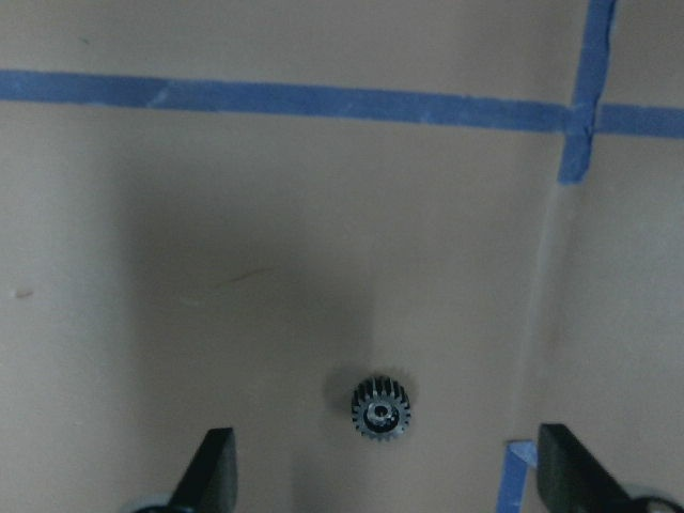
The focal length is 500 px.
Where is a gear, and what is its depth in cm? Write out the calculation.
Position in the image: (381, 408)
Edge pixels: (352, 408), (409, 408)
Size in the image = 409 - 352 = 57 px
Actual size ≈ 2.3 cm
Distance = focal length × actual size / size in the image = 500 × 2.3 / 57 = 20.2 cm
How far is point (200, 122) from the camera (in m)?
0.168
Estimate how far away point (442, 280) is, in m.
0.186
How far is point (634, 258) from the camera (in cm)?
18.5
